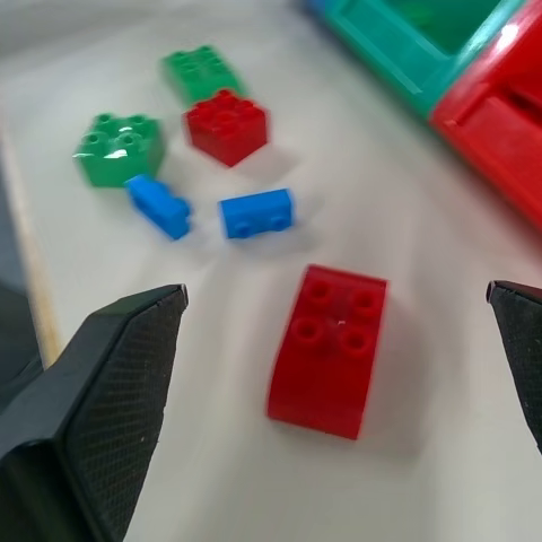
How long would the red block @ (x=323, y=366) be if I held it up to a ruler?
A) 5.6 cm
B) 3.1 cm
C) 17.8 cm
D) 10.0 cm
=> A) 5.6 cm
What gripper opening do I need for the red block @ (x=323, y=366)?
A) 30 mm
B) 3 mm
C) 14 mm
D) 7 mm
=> A) 30 mm
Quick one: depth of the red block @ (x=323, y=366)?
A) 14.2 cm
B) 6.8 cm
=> A) 14.2 cm
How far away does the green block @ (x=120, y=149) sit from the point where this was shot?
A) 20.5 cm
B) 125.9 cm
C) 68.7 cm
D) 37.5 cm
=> A) 20.5 cm
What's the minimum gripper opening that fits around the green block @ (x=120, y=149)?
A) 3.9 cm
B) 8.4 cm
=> A) 3.9 cm
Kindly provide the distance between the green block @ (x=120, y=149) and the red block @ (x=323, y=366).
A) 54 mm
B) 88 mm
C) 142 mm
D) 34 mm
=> C) 142 mm
